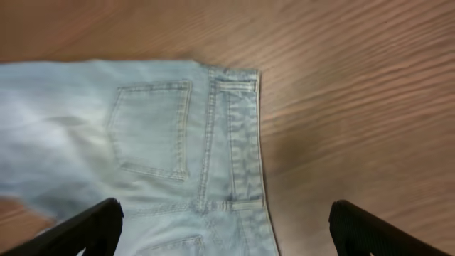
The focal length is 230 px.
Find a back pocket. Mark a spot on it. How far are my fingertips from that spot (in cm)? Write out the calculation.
Where the fingertips would meet: at (224, 211), depth ~ 9.5 cm
Back pocket: at (147, 121), depth ~ 33.4 cm
Ahead = object depth - fingertip depth = 33.4 - 9.5 = 23.9 cm
Right of the fingertips ~ -11.3 cm
Down from the fingertips ~ -4.3 cm
Distance = sqrt(ahead**2 + right**2 + down**2) = sqrt(23.9**2 + (-11.3)**2 + (-4.3)**2) = 26.8 cm
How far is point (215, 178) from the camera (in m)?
0.318
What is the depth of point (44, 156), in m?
0.370
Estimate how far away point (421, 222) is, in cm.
27.2
